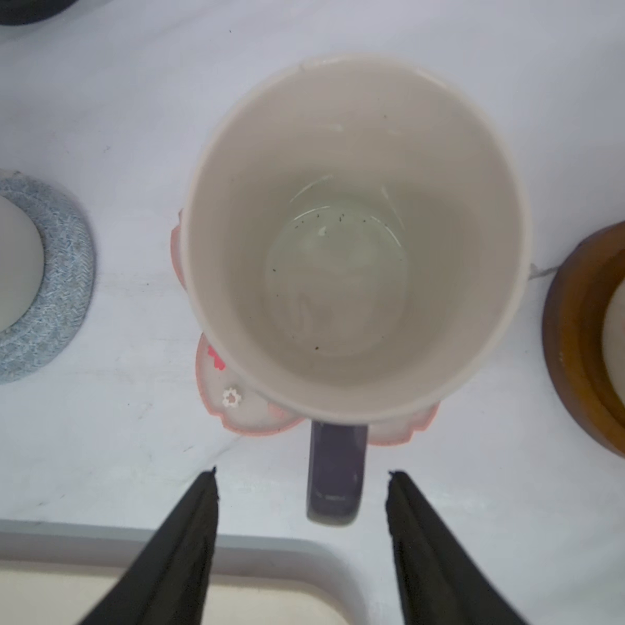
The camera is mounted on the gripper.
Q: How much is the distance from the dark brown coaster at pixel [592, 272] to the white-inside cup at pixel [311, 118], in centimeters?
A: 14.6
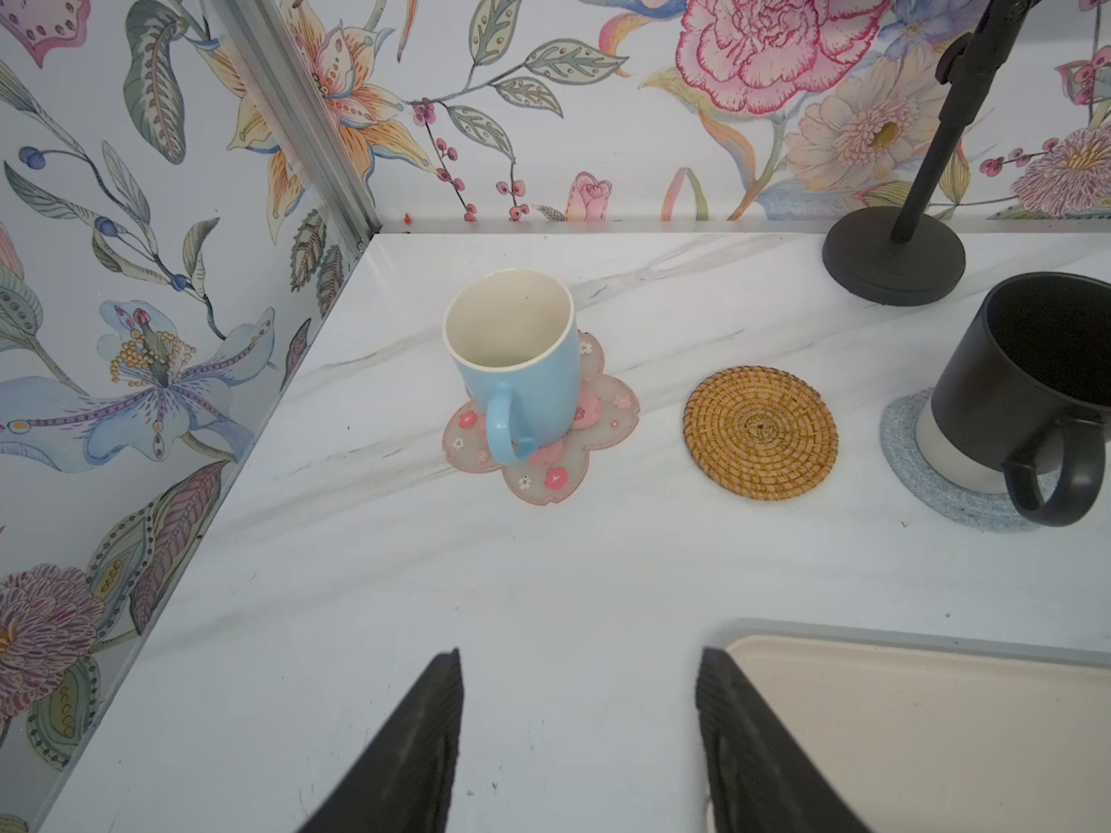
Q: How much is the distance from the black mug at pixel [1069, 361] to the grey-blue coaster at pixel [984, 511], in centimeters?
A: 9.4
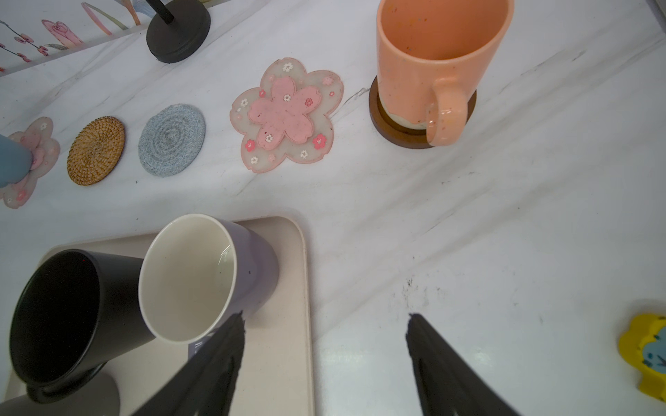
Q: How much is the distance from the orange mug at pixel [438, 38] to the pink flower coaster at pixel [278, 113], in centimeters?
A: 19.0
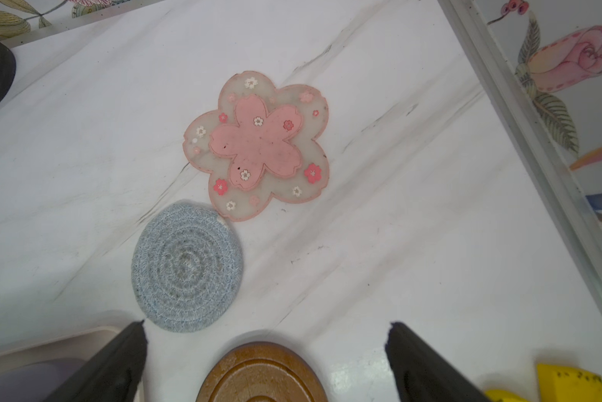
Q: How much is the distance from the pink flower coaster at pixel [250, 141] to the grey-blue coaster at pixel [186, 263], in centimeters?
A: 12.7
